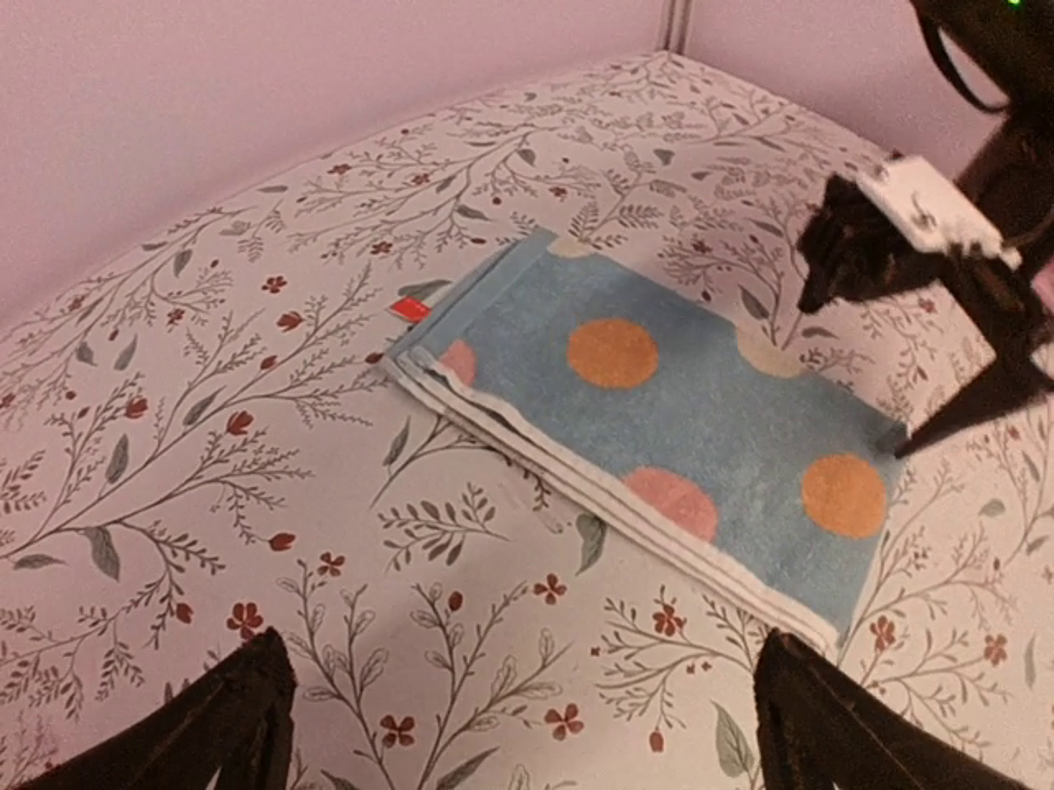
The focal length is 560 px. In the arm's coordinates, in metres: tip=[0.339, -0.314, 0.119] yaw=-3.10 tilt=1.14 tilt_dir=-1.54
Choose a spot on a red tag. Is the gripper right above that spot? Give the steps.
Red tag: at (407, 308)
Where the gripper would land: (519, 726)
Gap right in the image ≈ -0.064 m
Gap up in the image ≈ 0.214 m
Image right, in the arm's axes = (cos(yaw), sin(yaw)) = (cos(-3.10), sin(-3.10)) = (-0.999, -0.042)
Image up, in the arm's axes = (-sin(yaw), cos(yaw)) = (0.042, -0.999)
Move = gap right × image right + gap up × image up = -0.064 × (-0.999, -0.042) + 0.214 × (0.042, -0.999) = (0.073, -0.211) m
New position = tip + move = (0.339, -0.314) + (0.073, -0.211) = (0.412, -0.525) m
Distance to move = √(0.073² + (-0.211)²) = 0.223 m
Lined up (within 0.02 m)? 0.223 ≥ 0.02, so no
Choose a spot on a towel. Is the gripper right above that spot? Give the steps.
Towel: at (730, 460)
Where the gripper would land: (519, 726)
Gap right in the image ≈ 0.096 m
Gap up in the image ≈ 0.109 m
Image right, in the arm's axes = (cos(yaw), sin(yaw)) = (cos(-3.10), sin(-3.10)) = (-0.999, -0.042)
Image up, in the arm's axes = (-sin(yaw), cos(yaw)) = (0.042, -0.999)
Move = gap right × image right + gap up × image up = 0.096 × (-0.999, -0.042) + 0.109 × (0.042, -0.999) = (-0.091, -0.113) m
New position = tip + move = (0.339, -0.314) + (-0.091, -0.113) = (0.248, -0.427) m
Distance to move = √((-0.091)² + (-0.113)²) = 0.145 m
Lined up (within 0.02 m)? 0.145 ≥ 0.02, so no
